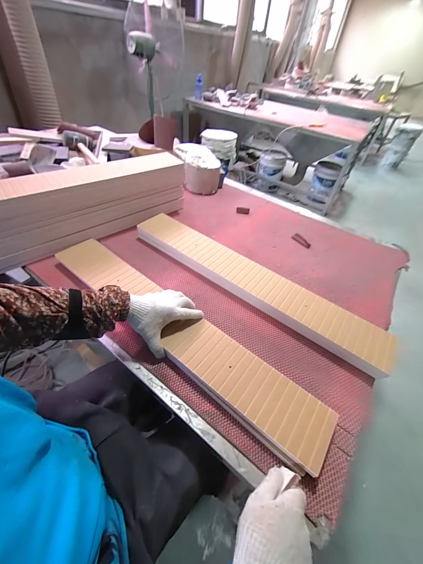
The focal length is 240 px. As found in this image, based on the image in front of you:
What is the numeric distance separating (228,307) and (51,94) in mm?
1881

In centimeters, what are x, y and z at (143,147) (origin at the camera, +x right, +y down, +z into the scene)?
(-30.3, -60.0, 105.0)

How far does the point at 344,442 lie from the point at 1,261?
0.860 metres

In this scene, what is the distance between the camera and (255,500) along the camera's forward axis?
0.322 meters

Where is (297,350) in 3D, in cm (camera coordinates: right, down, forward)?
(20.1, 15.9, 55.1)

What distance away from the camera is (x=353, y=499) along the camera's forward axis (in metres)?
0.967

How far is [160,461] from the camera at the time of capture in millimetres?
431

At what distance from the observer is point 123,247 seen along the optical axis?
737mm

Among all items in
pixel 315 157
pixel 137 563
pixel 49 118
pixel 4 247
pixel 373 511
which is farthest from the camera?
pixel 315 157

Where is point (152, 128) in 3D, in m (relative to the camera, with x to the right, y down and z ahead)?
(-0.291, -0.757, 1.160)

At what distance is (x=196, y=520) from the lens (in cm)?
82.2

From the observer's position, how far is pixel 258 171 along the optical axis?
2473 mm

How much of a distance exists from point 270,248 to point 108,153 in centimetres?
79.2

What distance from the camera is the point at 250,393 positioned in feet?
1.447

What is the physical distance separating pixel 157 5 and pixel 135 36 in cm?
58.8

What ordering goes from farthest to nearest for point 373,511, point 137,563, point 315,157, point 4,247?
point 315,157, point 373,511, point 4,247, point 137,563

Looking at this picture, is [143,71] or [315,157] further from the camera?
[315,157]

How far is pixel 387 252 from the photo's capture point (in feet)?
2.702

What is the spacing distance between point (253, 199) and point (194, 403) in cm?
87.8

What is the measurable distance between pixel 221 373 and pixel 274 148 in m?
2.589

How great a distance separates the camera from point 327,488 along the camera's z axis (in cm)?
37.8

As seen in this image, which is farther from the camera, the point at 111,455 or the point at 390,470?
the point at 390,470

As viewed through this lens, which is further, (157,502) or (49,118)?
(49,118)
